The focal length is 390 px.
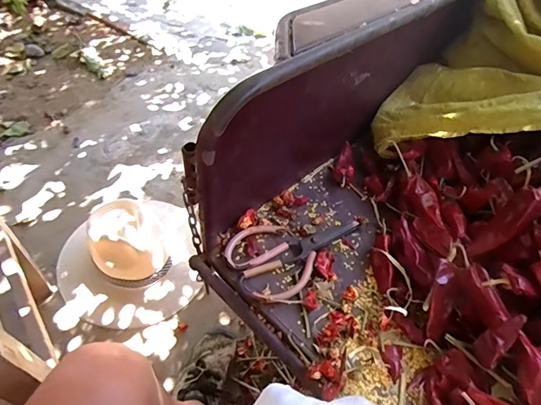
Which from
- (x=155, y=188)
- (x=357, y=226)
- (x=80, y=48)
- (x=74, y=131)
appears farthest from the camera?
(x=80, y=48)

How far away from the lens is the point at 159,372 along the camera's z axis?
0.783 m

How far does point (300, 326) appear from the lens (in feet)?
1.465

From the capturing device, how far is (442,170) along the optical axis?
1.808 feet

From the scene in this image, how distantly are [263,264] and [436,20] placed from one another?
44.8cm

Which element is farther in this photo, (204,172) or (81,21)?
(81,21)

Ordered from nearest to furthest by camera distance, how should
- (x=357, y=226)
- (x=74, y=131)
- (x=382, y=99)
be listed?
(x=357, y=226), (x=382, y=99), (x=74, y=131)

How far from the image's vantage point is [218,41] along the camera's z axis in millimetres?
1720

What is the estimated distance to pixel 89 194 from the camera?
1.051 metres

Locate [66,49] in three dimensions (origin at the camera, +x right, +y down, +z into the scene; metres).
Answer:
(-0.763, -0.577, 1.508)

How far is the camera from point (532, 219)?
41.7 cm

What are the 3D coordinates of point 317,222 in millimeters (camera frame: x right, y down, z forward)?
(68, 28, 550)

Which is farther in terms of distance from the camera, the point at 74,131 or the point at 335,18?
the point at 74,131

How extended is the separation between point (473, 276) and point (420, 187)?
0.518 feet

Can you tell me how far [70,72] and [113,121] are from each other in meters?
0.340

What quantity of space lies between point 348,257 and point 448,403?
196 mm

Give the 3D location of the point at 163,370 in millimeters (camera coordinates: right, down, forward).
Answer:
(-209, 331, 785)

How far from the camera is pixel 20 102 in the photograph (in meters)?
1.317

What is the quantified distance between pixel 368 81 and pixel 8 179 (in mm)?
998

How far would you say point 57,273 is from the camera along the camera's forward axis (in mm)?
905

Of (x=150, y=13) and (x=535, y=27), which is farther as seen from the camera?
(x=150, y=13)

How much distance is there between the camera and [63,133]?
4.029 ft

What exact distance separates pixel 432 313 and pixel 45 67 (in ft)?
5.040
